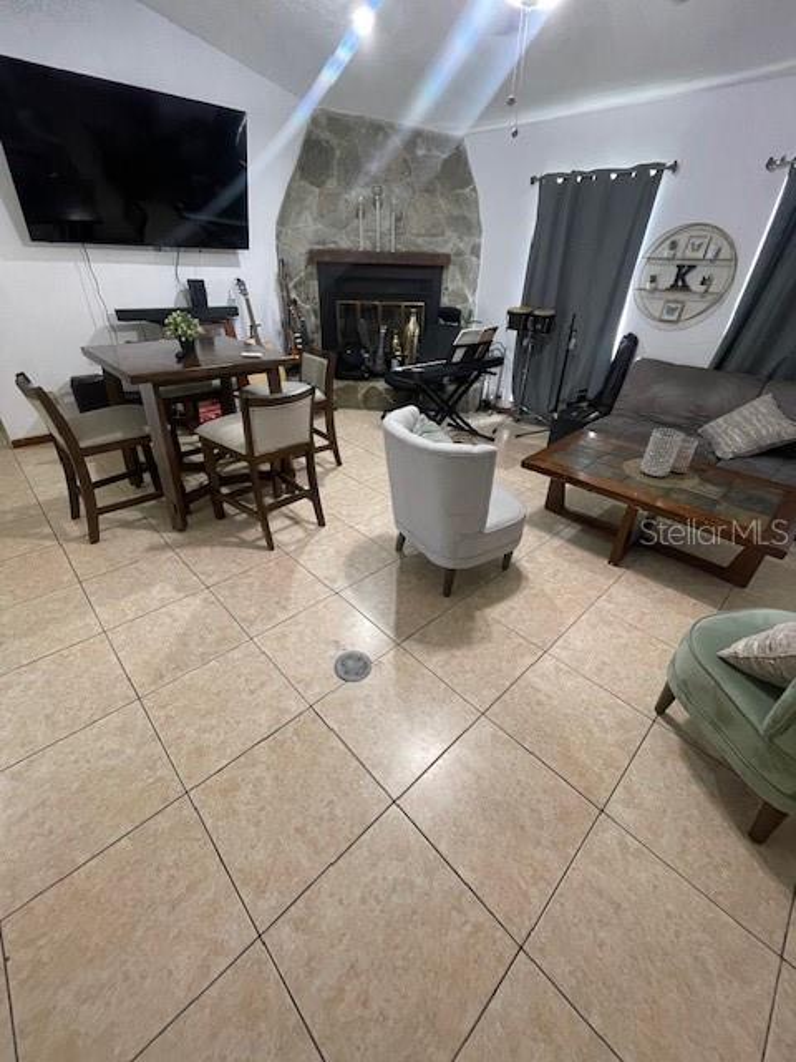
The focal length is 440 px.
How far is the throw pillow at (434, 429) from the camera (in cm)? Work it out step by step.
Edge pixels: (417, 417), (452, 441)
Physical size: about 18.1 cm
Apparent size = sqrt((452 - 417)^2 + (441 - 417)^2) = 42 px
Distance from the camera = focal length * physical size / apparent size = 440 * 18.1 / 42 = 189.6 cm
